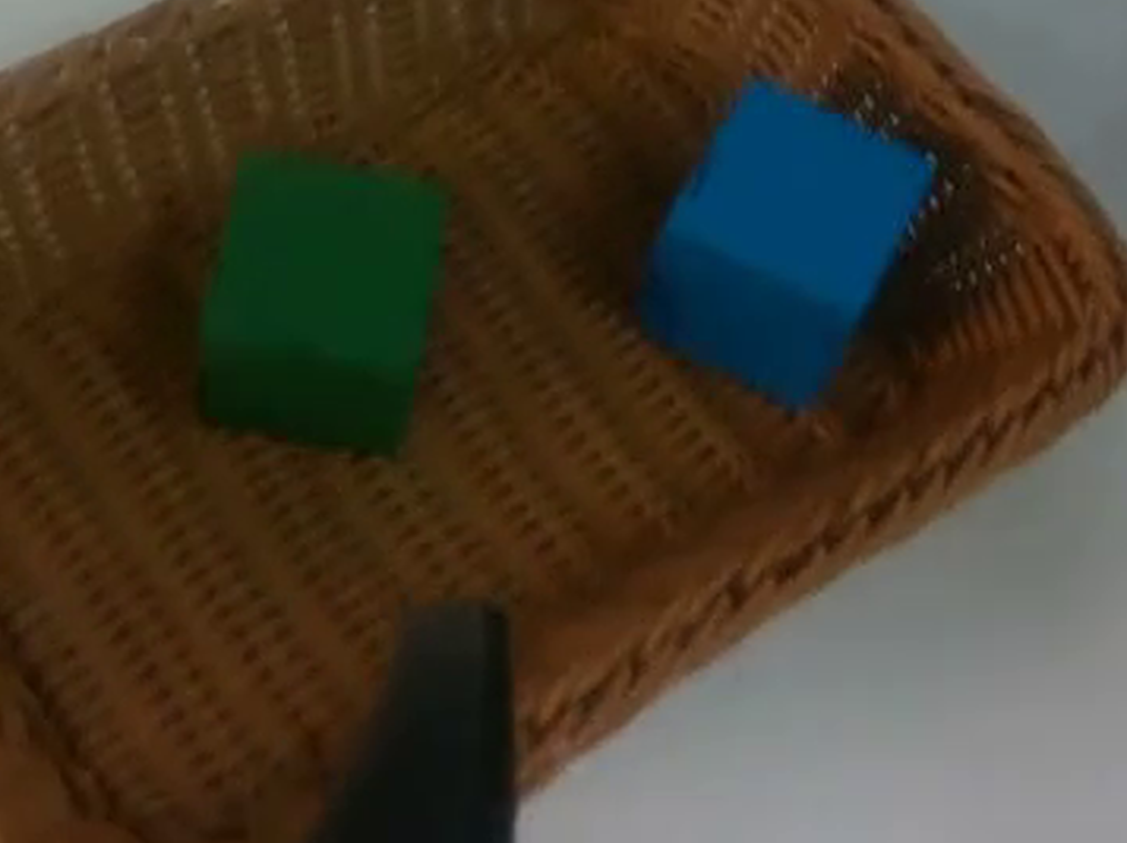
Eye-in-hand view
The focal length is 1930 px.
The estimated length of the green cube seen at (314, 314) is 6.6 cm.
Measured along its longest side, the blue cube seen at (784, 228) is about 6.7 cm.
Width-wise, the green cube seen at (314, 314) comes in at 4.7 cm.
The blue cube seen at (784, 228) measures 4.8 cm across.
